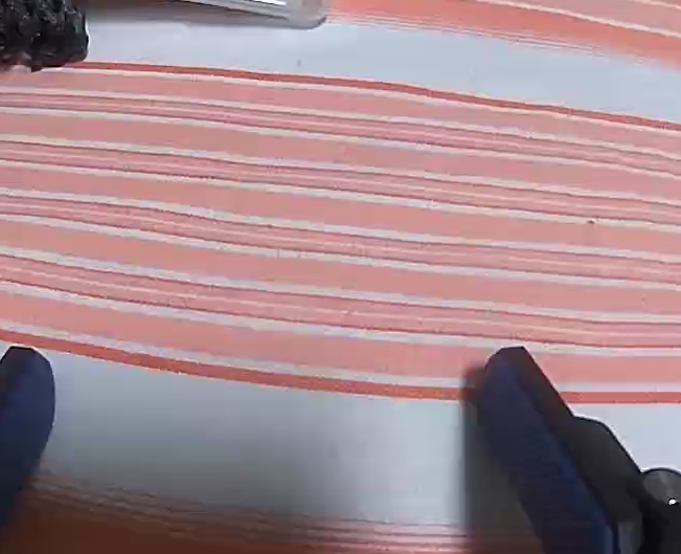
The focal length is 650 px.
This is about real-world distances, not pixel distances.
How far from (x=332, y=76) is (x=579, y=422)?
0.111m

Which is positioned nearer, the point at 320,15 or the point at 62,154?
the point at 62,154

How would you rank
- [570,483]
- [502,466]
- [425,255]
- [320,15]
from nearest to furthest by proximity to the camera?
[570,483]
[502,466]
[425,255]
[320,15]

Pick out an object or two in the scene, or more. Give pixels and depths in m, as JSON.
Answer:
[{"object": "round striped table", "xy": [484, 187], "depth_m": 0.152}]

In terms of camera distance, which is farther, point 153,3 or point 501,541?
point 153,3

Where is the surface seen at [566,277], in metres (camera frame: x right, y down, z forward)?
(0.052, 0.001, 0.142)

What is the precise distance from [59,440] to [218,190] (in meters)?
0.066

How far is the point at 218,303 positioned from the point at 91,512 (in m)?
0.049

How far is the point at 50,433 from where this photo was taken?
11.1cm

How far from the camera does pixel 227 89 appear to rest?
0.523 ft

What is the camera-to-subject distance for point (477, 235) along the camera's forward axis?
145 mm

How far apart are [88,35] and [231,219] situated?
7.8 cm

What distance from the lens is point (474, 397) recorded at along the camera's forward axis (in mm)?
126

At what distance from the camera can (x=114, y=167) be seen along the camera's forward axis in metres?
0.143

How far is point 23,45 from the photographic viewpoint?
0.148 metres

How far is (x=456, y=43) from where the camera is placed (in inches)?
7.03

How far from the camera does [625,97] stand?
0.575ft

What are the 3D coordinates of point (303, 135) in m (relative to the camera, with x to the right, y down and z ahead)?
(-0.009, -0.034, 0.154)
